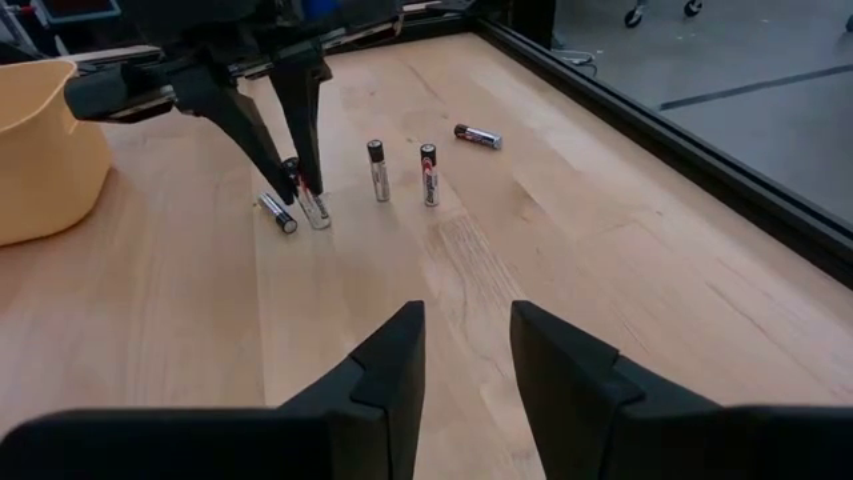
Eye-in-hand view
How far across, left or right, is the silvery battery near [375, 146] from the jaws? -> Left 0.046 m.
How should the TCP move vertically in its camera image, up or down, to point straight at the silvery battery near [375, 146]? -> Up.
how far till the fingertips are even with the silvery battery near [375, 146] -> 0.188 m.
